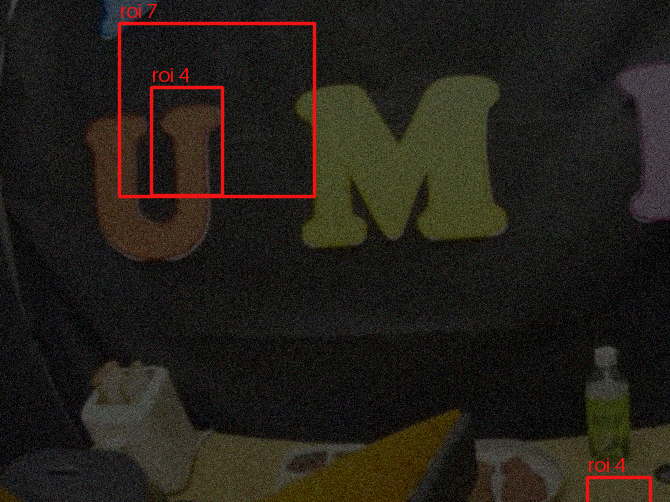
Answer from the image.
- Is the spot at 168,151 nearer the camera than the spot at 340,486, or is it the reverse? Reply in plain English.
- That would be the spot at 340,486.
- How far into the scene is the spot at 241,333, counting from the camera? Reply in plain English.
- Roughly 977 mm from the viewpoint.
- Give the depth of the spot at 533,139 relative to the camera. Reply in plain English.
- It's 825 mm away.
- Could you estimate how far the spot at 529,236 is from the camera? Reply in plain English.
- The spot at 529,236 sits about 836 mm away.
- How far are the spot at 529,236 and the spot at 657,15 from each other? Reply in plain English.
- Best guess: 522 mm.
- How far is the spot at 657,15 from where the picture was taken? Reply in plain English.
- Maybe 735 mm.
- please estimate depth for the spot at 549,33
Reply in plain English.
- Close to 798 mm.
